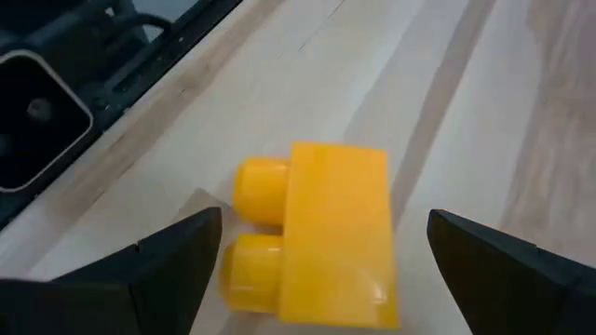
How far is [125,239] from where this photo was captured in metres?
0.126

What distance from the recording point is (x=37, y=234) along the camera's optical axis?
12.4 centimetres

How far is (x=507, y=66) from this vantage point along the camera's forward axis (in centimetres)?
19.1

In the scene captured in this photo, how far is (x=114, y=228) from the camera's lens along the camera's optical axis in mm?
128

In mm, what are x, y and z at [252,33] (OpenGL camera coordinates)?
(-27, 83, -184)

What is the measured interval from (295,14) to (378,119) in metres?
0.090

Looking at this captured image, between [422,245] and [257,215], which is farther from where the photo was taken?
[422,245]

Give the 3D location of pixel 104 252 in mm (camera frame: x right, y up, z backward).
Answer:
(-79, -34, -123)

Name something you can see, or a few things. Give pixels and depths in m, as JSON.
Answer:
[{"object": "yellow two-stud brick", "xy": [335, 234], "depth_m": 0.101}]

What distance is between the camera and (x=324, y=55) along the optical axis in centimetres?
18.1

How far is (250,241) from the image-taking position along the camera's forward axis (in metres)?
0.103

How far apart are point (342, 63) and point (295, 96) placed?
0.038m

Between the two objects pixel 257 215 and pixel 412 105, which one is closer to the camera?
pixel 257 215

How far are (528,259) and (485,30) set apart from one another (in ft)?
0.633

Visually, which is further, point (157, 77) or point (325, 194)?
point (157, 77)

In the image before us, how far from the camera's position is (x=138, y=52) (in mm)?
164

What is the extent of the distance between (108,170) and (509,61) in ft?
0.790

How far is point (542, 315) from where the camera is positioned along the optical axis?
0.063m
